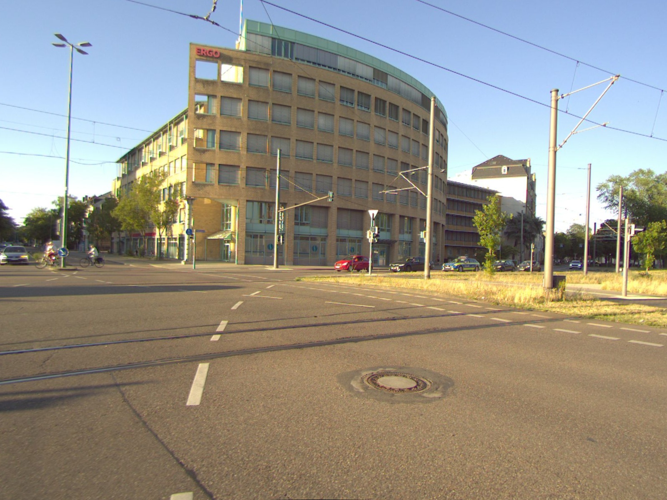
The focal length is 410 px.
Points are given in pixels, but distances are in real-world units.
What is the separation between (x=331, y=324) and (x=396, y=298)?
482 centimetres

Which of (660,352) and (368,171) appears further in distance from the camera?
(368,171)

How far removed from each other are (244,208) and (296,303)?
1417 inches

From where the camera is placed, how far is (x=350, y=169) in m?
50.5

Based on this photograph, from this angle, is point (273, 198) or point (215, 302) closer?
point (215, 302)

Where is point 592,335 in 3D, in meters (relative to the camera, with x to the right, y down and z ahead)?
(4.96, 1.57, 7.98)

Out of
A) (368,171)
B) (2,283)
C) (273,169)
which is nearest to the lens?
(2,283)

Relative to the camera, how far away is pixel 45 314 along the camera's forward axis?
25.9 feet

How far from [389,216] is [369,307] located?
4648 cm

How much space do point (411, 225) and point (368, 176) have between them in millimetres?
11778

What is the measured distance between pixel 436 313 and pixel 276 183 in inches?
1308

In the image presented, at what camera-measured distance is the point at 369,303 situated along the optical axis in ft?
37.0

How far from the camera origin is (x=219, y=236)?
54940mm

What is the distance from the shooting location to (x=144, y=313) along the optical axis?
8.31 m

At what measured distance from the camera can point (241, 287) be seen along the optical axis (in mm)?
14564

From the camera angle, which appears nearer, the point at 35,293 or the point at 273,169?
the point at 35,293

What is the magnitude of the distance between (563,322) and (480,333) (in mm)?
2956

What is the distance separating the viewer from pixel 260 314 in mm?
8892

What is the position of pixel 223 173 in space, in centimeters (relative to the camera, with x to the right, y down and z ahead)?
(-1185, -797, 4391)

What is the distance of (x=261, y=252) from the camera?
4599 cm

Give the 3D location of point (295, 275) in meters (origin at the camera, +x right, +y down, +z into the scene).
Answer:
(-2.12, 1.35, 22.77)

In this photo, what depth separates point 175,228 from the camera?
57341mm

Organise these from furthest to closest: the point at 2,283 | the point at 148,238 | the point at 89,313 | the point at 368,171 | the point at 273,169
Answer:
the point at 148,238, the point at 368,171, the point at 273,169, the point at 2,283, the point at 89,313
